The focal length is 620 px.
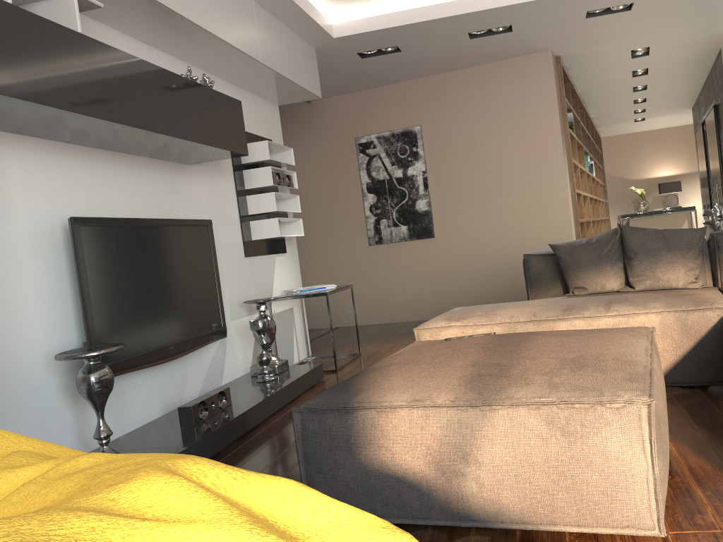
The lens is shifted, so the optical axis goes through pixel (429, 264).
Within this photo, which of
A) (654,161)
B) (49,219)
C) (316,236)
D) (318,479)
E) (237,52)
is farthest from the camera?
(654,161)

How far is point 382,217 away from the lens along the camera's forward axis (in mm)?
6614

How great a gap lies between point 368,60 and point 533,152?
70.6 inches

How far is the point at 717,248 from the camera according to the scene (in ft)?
11.4

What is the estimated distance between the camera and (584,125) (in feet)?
29.0

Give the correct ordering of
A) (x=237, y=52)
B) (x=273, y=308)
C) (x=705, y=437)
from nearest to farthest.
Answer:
(x=705, y=437) < (x=237, y=52) < (x=273, y=308)

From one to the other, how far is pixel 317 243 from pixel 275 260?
2184 mm

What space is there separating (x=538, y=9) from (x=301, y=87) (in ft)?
6.29

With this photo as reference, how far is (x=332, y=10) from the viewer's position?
480 centimetres

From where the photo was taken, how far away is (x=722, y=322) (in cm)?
279

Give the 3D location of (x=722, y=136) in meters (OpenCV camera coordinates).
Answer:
(3.42, -1.50, 7.26)

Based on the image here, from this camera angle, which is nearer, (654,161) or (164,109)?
(164,109)

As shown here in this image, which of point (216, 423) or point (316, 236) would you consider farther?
point (316, 236)

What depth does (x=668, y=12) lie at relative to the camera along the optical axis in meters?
5.25

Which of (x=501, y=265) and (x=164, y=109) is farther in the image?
(x=501, y=265)

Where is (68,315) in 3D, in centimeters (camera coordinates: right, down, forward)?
(-154, 21, 264)

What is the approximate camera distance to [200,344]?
11.0 ft

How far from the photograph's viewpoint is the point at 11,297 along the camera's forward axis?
237 cm

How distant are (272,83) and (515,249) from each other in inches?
113

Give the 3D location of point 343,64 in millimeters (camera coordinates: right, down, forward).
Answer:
(-776, -1805, 5595)

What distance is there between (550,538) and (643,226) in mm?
11841

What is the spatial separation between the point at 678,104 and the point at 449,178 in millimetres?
5407

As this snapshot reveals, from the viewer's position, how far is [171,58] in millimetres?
3657
